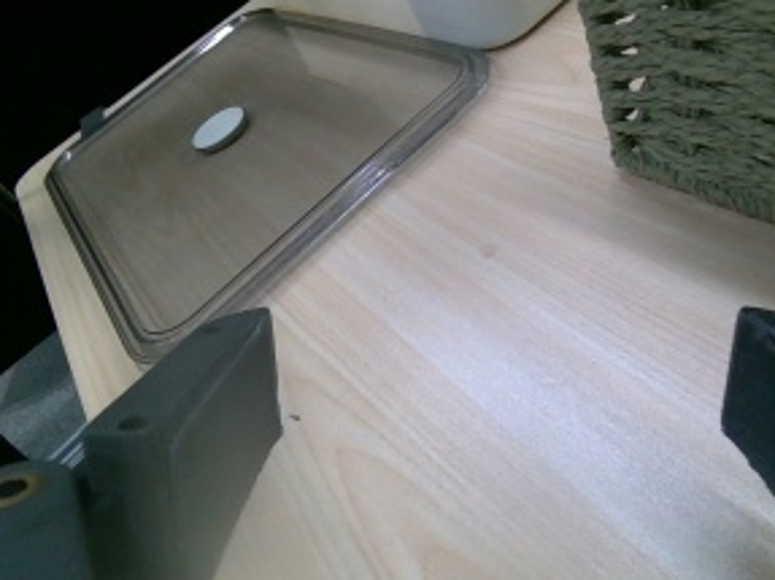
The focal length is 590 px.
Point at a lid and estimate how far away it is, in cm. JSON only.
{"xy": [241, 155], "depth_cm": 31.7}
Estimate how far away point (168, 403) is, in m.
0.068
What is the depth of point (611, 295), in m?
0.172
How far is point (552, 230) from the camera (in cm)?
19.7
